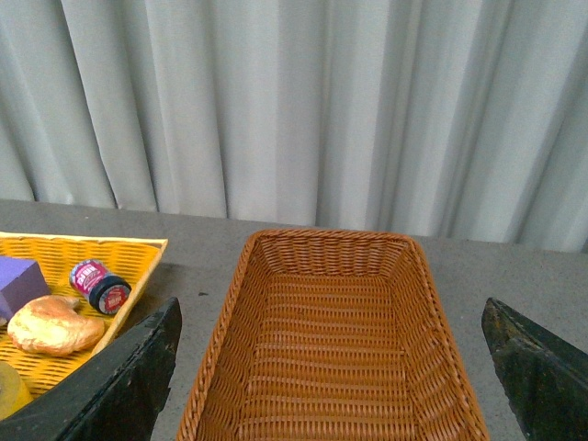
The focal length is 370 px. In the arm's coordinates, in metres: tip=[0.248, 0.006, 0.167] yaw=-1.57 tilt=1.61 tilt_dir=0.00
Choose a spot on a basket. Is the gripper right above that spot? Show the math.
Basket: pixel (220, 330)
Going straight down, the gripper lands: below the image
Offset right in the image ≈ -0.089 m
Offset up in the image ≈ 0.203 m
Image right, in the arm's axes = (cos(yaw), sin(yaw)) = (cos(-1.57), sin(-1.57)) = (0.001, -1.000)
Image up, in the arm's axes = (-sin(yaw), cos(yaw)) = (1.000, 0.001)
Move = offset right × image right + offset up × image up = -0.089 × (0.001, -1.000) + 0.203 × (1.000, 0.001) = (0.203, 0.089) m
Goal = tip + move = (0.248, 0.006) + (0.203, 0.089) = (0.451, 0.095) m
Length of the move = √(0.203² + 0.089²) = 0.222 m
Lined up (within 0.02 m)? 0.222 ≥ 0.02, so no
